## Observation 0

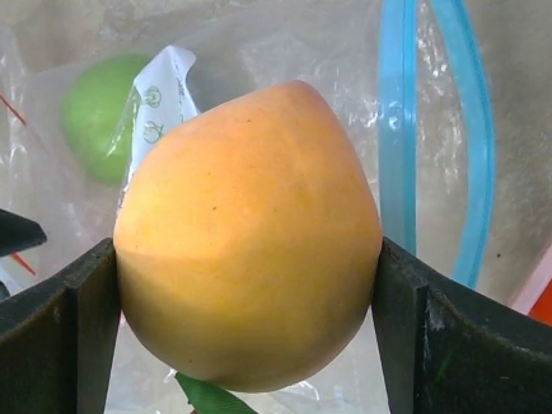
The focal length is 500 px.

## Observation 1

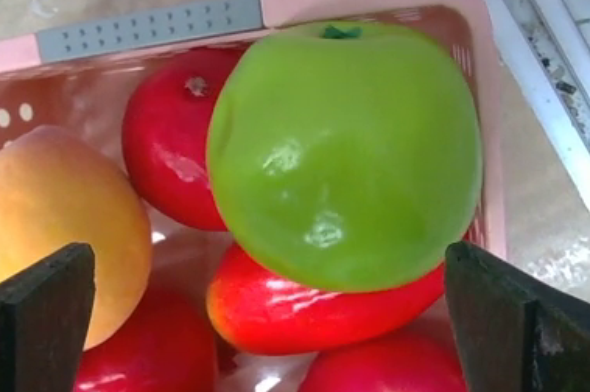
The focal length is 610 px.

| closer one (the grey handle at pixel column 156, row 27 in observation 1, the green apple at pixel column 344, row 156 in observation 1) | the green apple |
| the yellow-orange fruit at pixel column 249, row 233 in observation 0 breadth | 0.07m |
